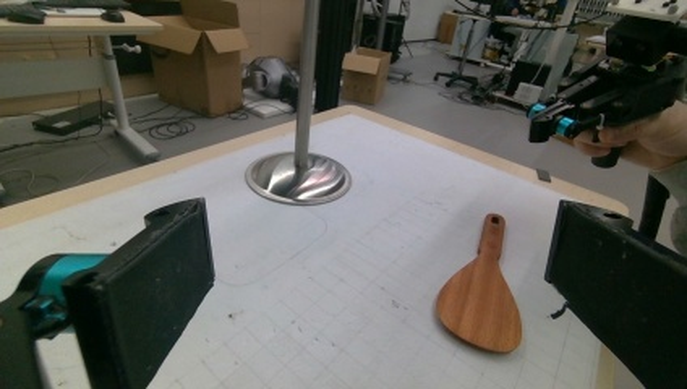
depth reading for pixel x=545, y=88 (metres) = 3.22
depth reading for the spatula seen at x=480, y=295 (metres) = 0.33
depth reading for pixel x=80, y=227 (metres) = 0.36
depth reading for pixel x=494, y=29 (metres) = 3.91
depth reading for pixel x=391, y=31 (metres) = 3.59
